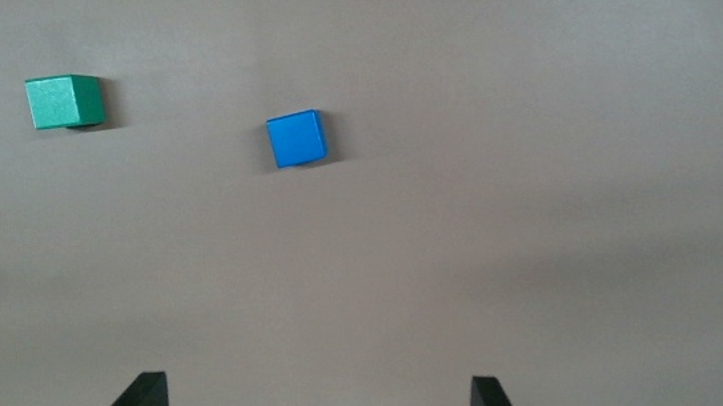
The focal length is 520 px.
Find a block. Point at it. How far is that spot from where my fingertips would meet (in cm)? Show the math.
Where the fingertips would meet: at (324, 388), depth ≈ 16.4 cm
Block: at (64, 101), depth ≈ 50.9 cm
Ahead = object depth - fingertip depth = 50.9 - 16.4 = 34.5 cm
Right of the fingertips ≈ -28.2 cm
Down from the fingertips ≈ -15.8 cm
Total distance = sqrt(ahead^2 + right^2 + down^2) = sqrt(34.5^2 + (-28.2)^2 + (-15.8)^2) = 47.3 cm
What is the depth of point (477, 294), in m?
0.59
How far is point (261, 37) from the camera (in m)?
0.54
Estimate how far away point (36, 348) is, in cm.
61.2
